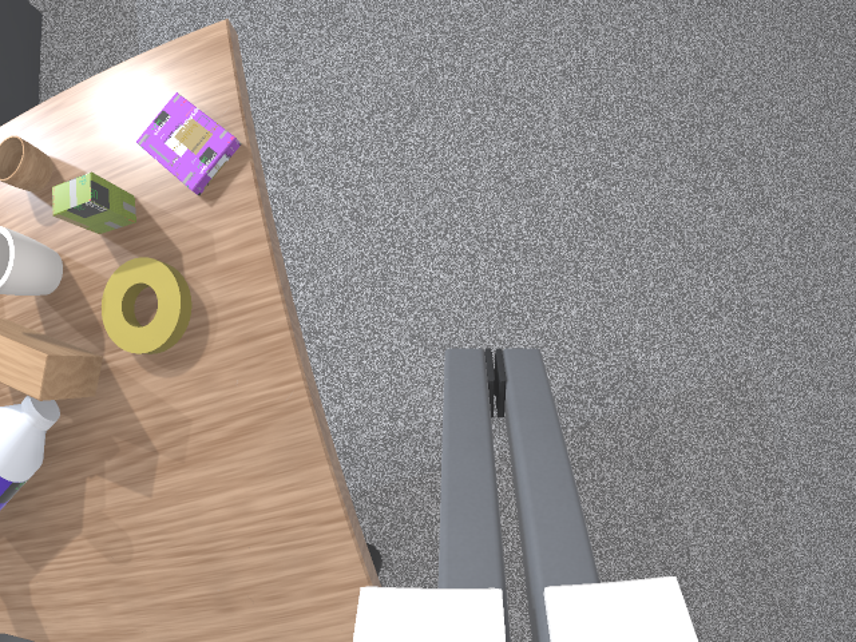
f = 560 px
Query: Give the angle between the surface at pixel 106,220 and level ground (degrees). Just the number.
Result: 90
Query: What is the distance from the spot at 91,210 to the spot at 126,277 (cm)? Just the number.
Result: 5.6
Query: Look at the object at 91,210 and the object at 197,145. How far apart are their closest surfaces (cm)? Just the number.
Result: 3.3
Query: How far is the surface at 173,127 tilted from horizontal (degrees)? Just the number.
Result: 0
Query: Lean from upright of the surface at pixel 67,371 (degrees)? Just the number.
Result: 0
